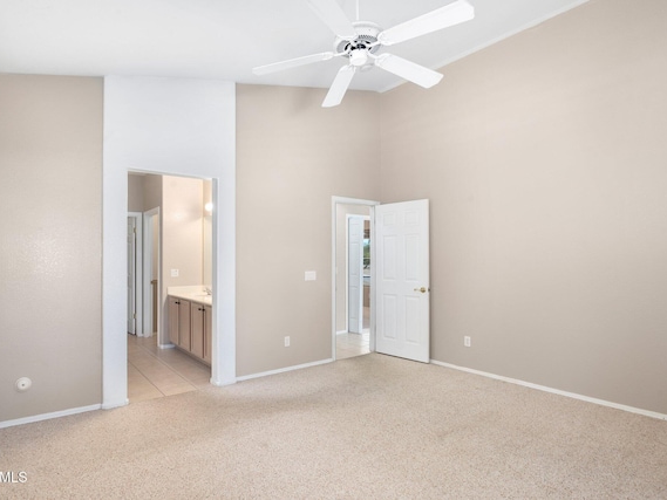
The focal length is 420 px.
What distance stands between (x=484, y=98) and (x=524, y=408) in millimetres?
3024

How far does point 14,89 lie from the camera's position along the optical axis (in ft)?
10.4

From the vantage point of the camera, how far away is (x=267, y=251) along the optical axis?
4531mm

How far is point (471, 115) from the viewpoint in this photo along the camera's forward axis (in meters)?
4.59

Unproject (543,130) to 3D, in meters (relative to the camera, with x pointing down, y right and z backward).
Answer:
(-1.12, 1.95, -4.03)

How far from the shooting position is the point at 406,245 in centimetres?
519

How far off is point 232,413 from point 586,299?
10.4ft

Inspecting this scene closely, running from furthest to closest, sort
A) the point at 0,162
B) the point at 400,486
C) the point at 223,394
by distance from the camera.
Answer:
1. the point at 223,394
2. the point at 0,162
3. the point at 400,486

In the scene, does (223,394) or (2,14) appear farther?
(223,394)

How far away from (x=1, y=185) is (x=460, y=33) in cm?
407

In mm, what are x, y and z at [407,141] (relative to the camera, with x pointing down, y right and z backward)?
(-1337, 902, -5233)

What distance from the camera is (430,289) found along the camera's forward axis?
5.02m

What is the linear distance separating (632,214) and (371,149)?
9.61 feet

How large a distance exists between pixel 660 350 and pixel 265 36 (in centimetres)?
392

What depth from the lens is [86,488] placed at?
2303 mm

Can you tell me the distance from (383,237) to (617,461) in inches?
131

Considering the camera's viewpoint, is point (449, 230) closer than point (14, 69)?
No

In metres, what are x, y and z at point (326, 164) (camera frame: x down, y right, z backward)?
(-1.01, -0.09, -5.02)

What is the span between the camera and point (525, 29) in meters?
4.12

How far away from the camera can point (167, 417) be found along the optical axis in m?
3.31

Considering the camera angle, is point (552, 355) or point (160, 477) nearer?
point (160, 477)

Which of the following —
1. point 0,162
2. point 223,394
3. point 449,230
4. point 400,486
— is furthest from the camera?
point 449,230

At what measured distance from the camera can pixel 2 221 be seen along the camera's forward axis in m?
3.09
